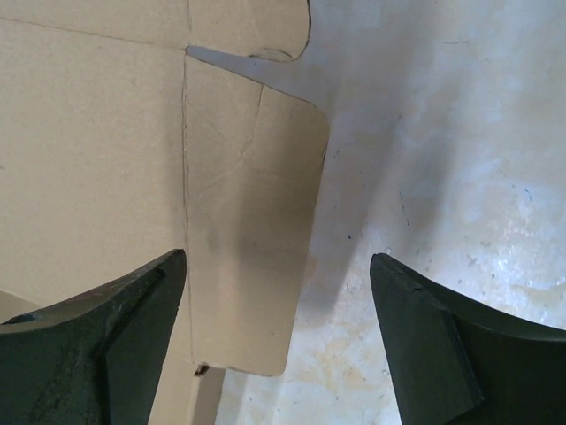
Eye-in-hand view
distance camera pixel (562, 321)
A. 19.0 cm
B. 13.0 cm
A
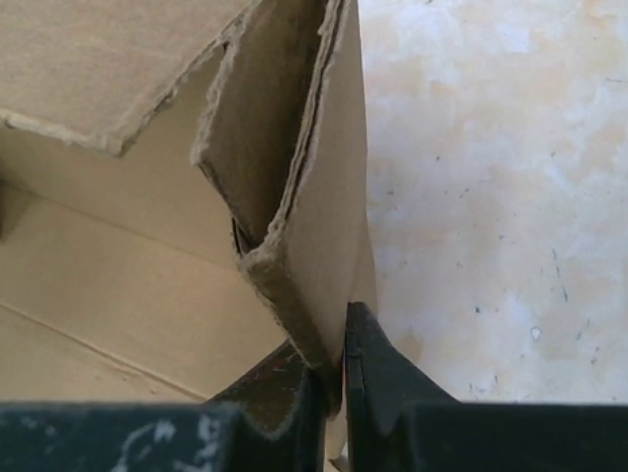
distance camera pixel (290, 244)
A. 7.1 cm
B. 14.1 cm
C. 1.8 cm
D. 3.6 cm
A
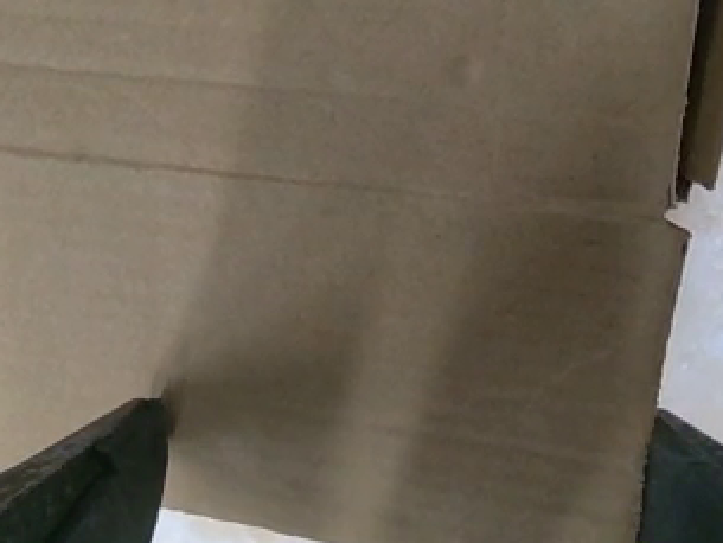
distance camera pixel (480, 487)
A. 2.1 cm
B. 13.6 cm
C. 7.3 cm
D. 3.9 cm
B
